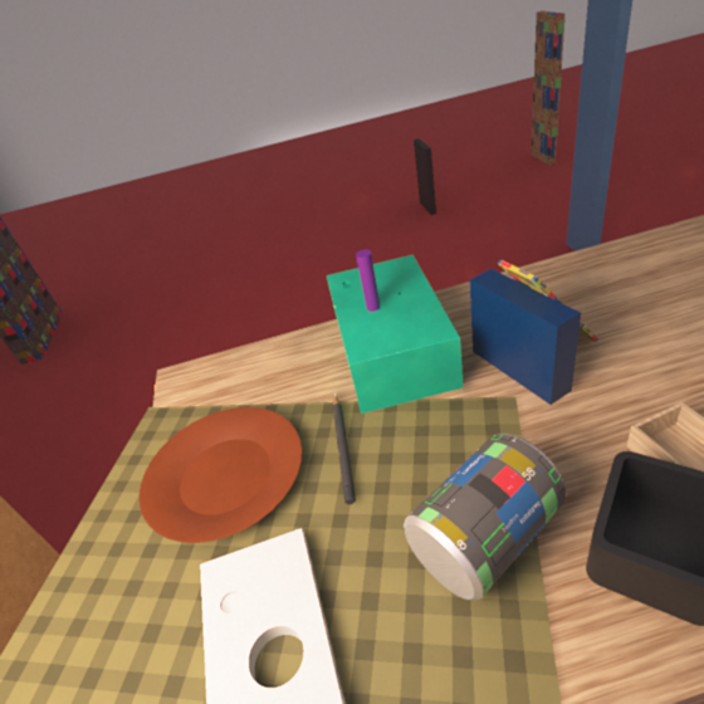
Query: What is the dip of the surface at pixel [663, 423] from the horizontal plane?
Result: 88°
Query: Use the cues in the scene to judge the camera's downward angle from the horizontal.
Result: 38°
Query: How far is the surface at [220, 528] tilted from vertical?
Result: 73°
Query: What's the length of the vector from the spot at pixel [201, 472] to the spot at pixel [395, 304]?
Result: 27 centimeters
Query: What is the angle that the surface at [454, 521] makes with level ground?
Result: 6°
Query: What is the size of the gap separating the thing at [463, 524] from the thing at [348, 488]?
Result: 7 centimeters
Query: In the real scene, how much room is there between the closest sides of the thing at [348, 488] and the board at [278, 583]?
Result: 5 centimeters
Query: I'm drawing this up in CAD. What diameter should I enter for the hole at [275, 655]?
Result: 4 centimeters
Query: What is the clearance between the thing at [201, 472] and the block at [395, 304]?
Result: 7 centimeters
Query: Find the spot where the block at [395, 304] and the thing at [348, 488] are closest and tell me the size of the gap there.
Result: 2 centimeters
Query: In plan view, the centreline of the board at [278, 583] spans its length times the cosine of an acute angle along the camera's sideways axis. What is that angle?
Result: 74°
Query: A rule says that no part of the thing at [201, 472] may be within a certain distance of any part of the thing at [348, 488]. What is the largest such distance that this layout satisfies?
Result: 4 centimeters
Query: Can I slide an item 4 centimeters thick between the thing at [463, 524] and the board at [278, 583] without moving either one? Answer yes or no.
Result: yes
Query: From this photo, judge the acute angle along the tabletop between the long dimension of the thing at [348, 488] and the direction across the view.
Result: 83°
